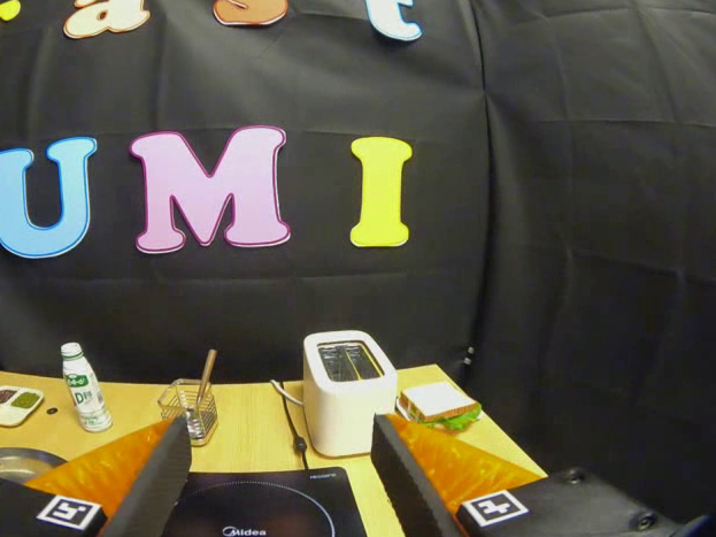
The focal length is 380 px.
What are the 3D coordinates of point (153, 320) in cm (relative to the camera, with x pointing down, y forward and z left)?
(15.7, 83.5, 51.8)

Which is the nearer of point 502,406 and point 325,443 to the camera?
point 325,443

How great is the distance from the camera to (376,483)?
0.480 metres

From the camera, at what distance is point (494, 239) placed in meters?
1.127

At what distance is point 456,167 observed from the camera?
1.084 m

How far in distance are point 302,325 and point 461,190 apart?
2.173 ft

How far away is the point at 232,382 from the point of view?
0.941 metres

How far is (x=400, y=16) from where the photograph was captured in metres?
0.941

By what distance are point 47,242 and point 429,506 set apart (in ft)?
3.303

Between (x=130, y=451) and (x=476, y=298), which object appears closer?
(x=130, y=451)

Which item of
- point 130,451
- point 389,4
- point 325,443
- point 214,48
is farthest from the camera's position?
point 389,4

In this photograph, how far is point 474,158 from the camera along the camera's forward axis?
1.106 metres

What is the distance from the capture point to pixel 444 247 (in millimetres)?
1110

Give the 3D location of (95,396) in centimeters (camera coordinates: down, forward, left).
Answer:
(28.0, 52.0, 46.8)

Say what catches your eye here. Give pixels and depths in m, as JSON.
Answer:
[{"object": "sandwich", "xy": [439, 403], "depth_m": 0.633}]

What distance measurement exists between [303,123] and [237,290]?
0.520 meters

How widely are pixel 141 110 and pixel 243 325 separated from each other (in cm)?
69.2

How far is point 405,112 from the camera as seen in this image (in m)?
0.991
